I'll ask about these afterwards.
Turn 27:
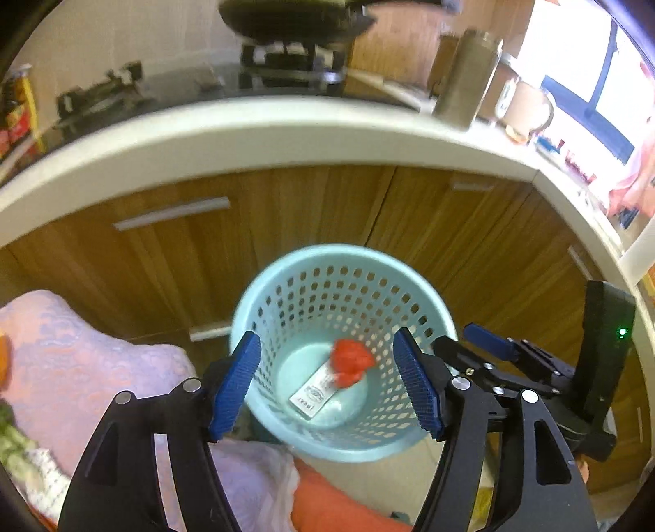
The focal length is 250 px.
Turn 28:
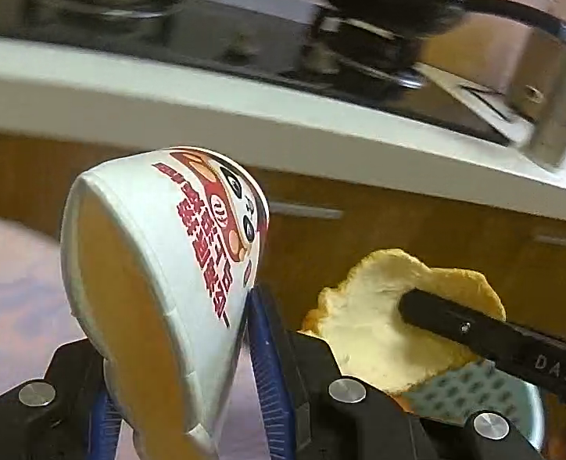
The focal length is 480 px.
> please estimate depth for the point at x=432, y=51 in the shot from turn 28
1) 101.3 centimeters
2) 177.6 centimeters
1
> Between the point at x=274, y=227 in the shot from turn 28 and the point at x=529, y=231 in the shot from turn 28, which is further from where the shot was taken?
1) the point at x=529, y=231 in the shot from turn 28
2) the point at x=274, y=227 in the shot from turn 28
1
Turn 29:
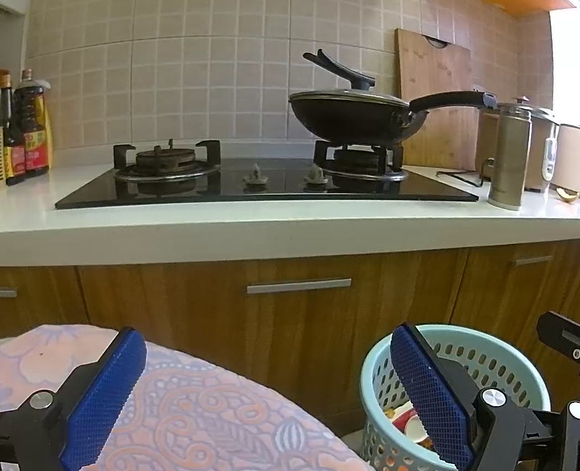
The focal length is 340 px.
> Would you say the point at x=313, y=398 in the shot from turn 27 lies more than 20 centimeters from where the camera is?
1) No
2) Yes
2
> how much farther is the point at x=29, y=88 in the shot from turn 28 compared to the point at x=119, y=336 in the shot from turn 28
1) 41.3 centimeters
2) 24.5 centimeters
2
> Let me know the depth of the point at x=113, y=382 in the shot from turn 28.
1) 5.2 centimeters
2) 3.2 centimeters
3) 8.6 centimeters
3
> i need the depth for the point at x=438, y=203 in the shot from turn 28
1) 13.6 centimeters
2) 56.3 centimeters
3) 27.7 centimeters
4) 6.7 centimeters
2
